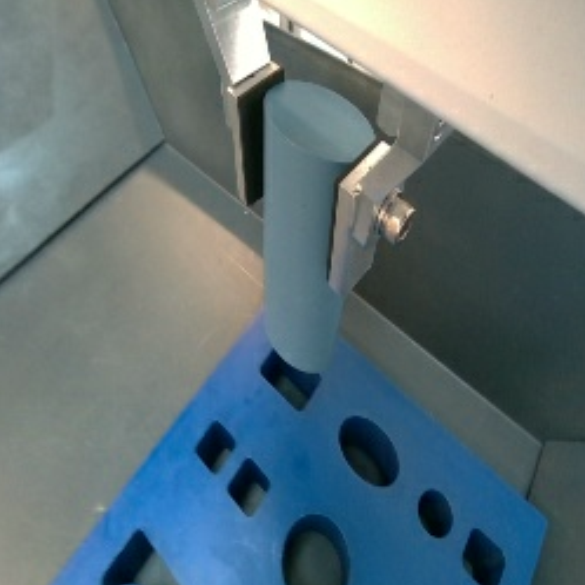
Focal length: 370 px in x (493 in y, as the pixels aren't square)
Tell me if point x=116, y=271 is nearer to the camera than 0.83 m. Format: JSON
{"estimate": true}
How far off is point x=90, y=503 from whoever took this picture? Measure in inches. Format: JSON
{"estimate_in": 11.4}
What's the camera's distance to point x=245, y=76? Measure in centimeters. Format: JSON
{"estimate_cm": 12.8}
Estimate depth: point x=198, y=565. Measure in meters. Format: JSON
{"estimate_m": 0.227}
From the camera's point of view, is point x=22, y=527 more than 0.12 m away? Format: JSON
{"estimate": true}
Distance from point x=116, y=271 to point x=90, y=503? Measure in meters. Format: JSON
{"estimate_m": 0.180}
